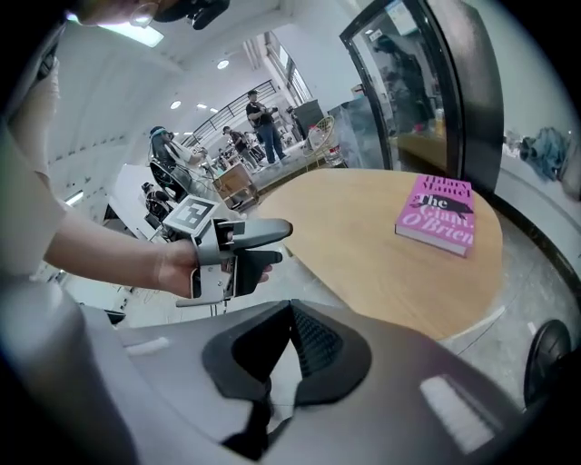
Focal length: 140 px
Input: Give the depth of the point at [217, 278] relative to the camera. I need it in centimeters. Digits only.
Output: 15.7
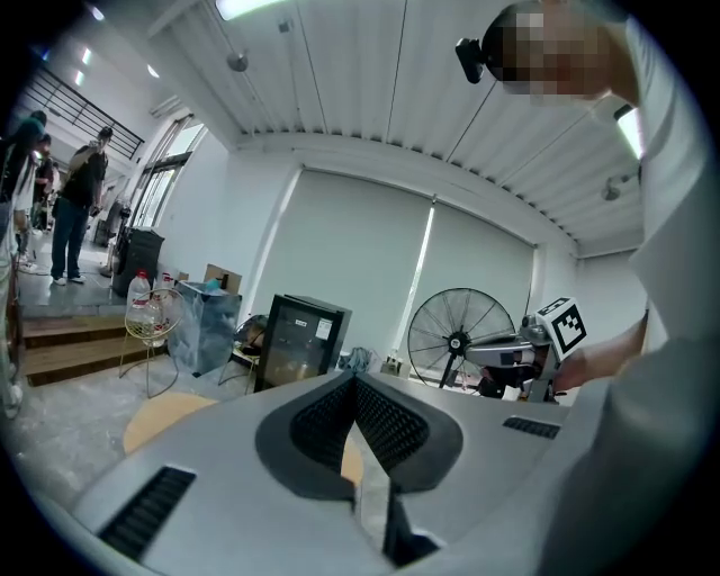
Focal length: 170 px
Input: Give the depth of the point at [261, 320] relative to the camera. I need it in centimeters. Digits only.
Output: 144.5
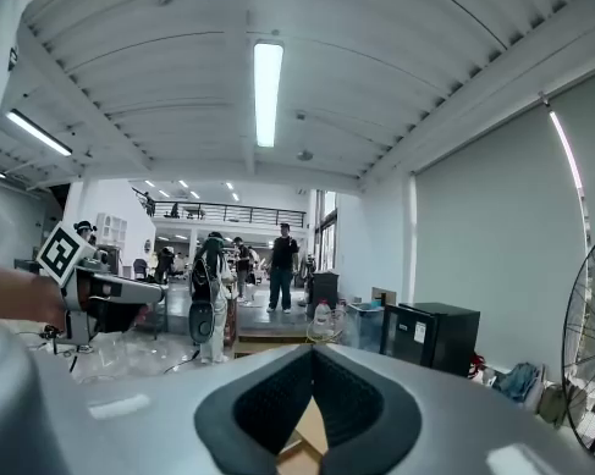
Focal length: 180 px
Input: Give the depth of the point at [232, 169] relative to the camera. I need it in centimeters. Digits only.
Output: 286.0
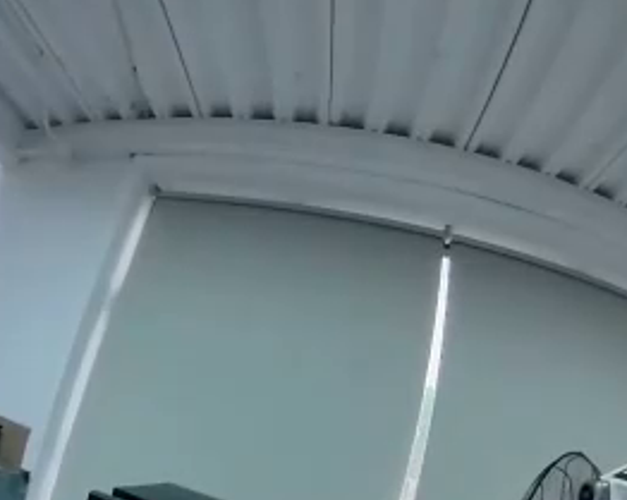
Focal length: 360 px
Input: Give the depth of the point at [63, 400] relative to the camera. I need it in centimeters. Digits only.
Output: 139.7
